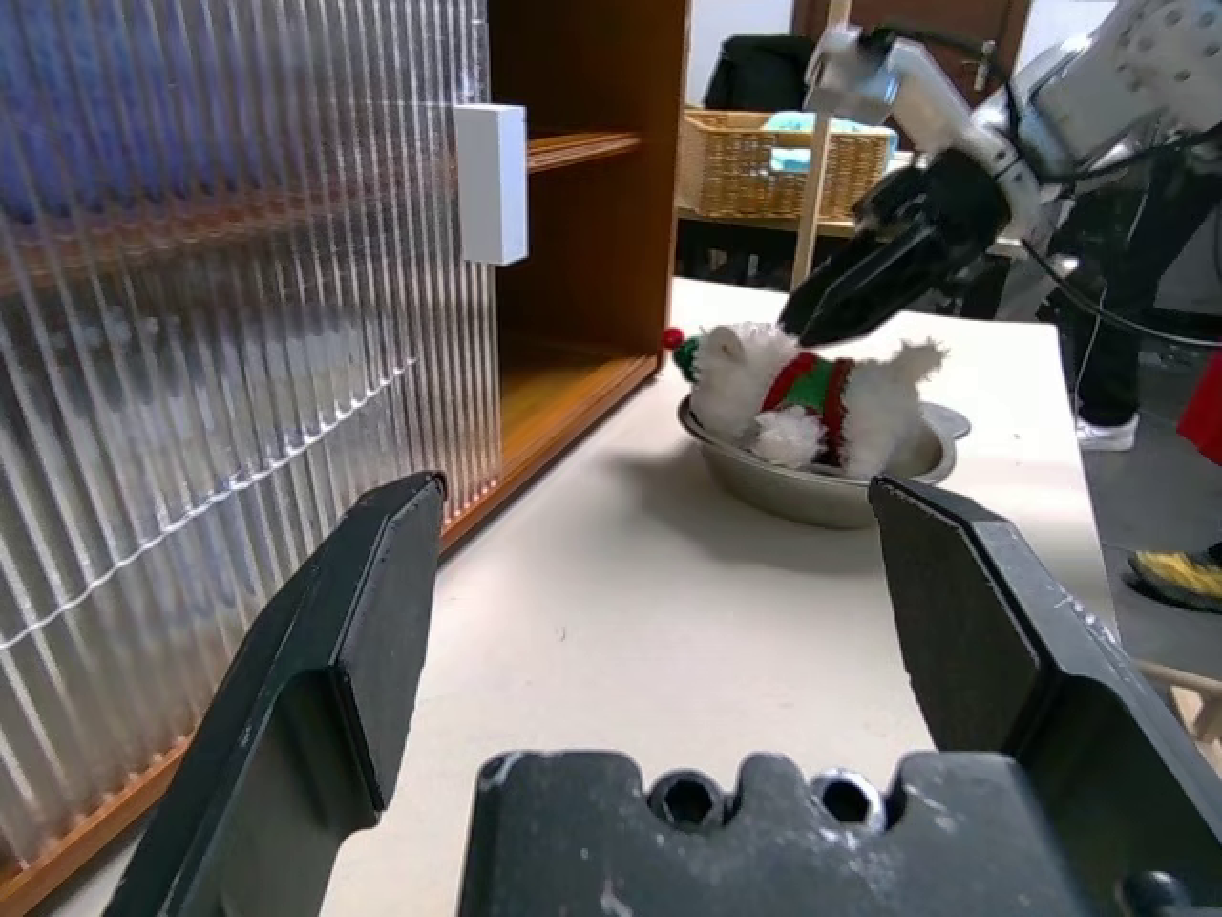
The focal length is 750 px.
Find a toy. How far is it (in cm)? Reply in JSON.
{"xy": [791, 405], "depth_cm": 38.1}
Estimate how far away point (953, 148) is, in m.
0.369
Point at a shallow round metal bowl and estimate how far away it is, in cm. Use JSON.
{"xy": [816, 497], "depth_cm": 37.1}
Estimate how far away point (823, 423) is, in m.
0.379
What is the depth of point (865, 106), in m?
0.372
